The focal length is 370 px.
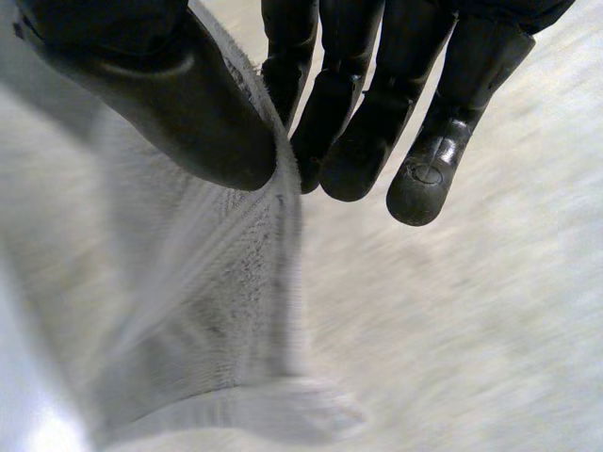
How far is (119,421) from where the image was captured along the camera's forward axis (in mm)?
536

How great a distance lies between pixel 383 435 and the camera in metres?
0.51

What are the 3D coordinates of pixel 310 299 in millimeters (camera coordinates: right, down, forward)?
(18, 115, 557)

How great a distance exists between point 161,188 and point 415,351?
0.47m

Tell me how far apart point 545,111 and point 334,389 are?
0.55 m

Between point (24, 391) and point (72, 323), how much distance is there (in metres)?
0.11

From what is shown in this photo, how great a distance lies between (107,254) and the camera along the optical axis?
592 millimetres

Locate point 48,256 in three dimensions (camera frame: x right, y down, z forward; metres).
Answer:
(-0.405, 0.055, 0.597)

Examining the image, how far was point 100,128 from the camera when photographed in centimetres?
64.2

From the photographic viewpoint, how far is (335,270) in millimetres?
564

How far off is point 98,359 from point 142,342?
72 millimetres

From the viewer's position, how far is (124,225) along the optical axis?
60.1 cm

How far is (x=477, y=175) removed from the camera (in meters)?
0.58

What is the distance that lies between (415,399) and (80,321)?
0.51 meters

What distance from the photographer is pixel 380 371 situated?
529mm

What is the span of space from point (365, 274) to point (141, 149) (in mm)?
425

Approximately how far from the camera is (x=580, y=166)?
57.6cm

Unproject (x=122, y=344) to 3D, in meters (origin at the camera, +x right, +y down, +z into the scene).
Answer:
(-0.266, 0.184, 0.559)
